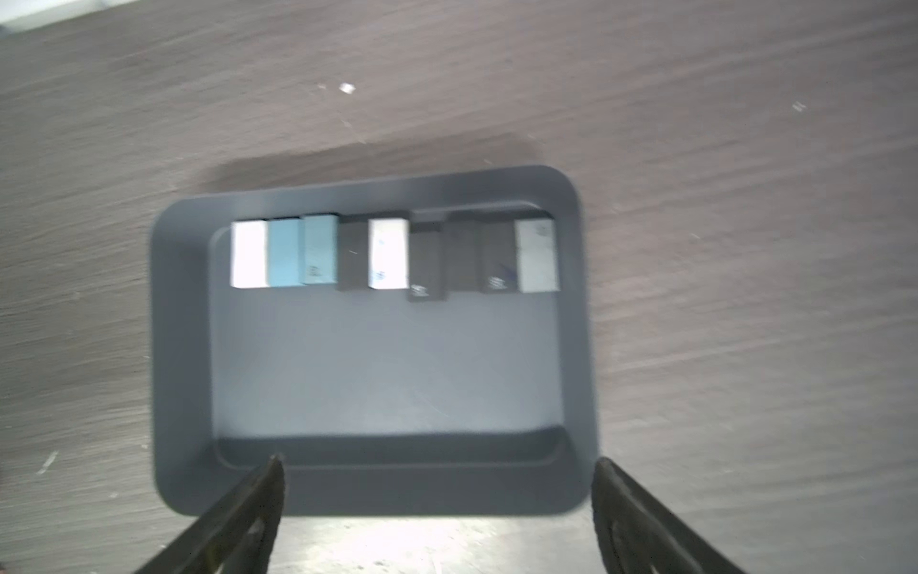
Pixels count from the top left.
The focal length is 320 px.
Starting above the dark eraser seen at (498, 234), does the gripper need to move left in the image to reach the white eraser seen at (250, 232)? yes
Which side of the white eraser seen at (250, 232), left or right in the camera view, faces away from the dark eraser seen at (498, 234)? left
In a list sorted by decreasing x-coordinate, would an object exactly at the image centre come before or after the blue eraser seen at (282, 228)? before
